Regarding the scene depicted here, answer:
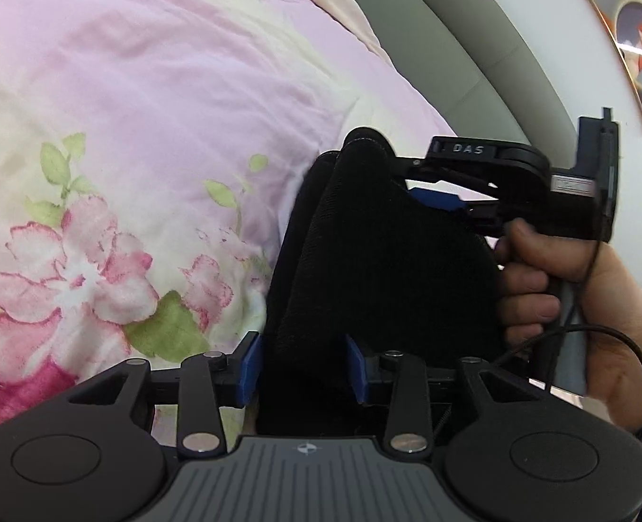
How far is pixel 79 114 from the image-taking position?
0.160 m

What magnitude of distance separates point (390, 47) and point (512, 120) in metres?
0.543

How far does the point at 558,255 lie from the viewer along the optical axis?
7.32 inches

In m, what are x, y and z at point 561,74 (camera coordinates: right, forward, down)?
(1.024, 1.070, -0.777)

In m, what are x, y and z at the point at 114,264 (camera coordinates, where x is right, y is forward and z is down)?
(-0.098, 0.147, 0.002)

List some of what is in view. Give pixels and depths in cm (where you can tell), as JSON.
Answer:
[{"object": "pink floral duvet", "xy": [114, 104], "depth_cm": 18.4}, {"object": "black pants", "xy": [380, 271]}]

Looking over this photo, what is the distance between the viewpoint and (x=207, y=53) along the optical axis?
286 millimetres

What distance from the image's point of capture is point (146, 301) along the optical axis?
0.155 metres

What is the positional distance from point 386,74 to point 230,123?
2.098 feet

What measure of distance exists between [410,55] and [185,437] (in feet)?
4.095

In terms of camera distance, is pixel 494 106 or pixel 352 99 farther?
pixel 494 106

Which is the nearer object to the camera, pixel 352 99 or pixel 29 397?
pixel 29 397

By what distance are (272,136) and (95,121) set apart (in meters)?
0.162

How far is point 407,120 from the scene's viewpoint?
691 millimetres

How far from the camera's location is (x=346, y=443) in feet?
0.203

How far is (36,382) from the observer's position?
96 mm

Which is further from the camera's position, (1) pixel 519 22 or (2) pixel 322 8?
(1) pixel 519 22

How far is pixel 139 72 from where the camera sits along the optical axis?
0.212 m
